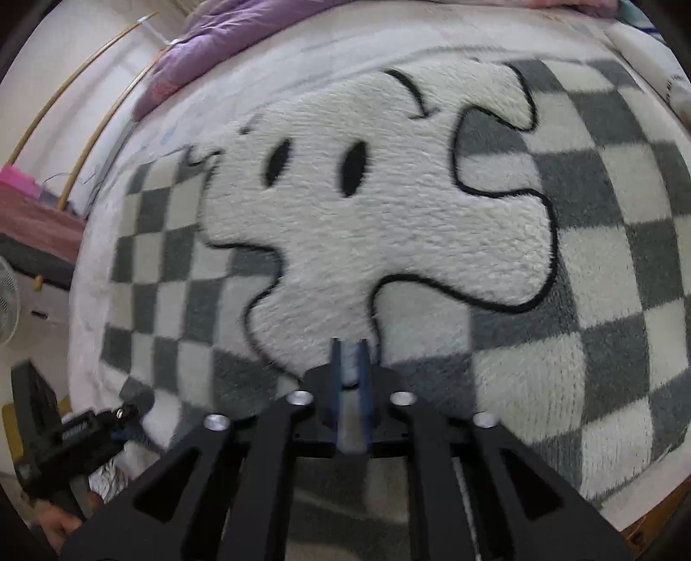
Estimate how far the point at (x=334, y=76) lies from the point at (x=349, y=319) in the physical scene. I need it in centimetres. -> The distance is about 29.5 centimetres.
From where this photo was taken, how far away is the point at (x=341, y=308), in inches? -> Roughly 5.1 inches.
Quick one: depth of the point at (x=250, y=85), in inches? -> Estimated at 12.9 inches.
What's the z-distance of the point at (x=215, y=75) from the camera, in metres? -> 0.431 metres from the camera.
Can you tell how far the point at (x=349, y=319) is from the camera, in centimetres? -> About 12.6 centimetres from the camera.
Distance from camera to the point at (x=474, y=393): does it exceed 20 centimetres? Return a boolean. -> False
